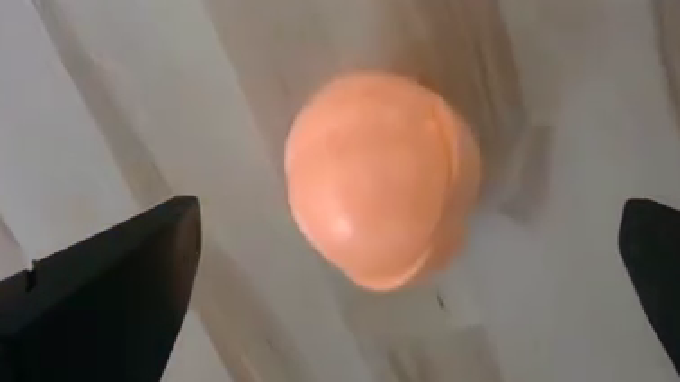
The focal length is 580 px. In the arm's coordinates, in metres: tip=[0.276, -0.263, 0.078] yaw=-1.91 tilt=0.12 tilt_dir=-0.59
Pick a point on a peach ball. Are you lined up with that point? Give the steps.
Peach ball: pixel (380, 173)
Going straight down, the gripper lands at: (397, 162)
Error right in the image ≈ -0.004 m
Error up in the image ≈ -0.003 m
Image right, in the arm's axes = (cos(yaw), sin(yaw)) = (cos(-1.91), sin(-1.91)) = (-0.333, -0.943)
Image up, in the arm's axes = (-sin(yaw), cos(yaw)) = (0.943, -0.333)
Move = error right × image right + error up × image up = -0.004 × (-0.333, -0.943) + (-0.003) × (0.943, -0.333) = (-0.001, 0.005) m
New position = tip + move = (0.276, -0.263) + (-0.001, 0.005) = (0.275, -0.258) m
Length of the move = √((-0.001)² + 0.005²) = 0.005 m
Lined up (within 0.02 m)? 0.005 < 0.02, so yes
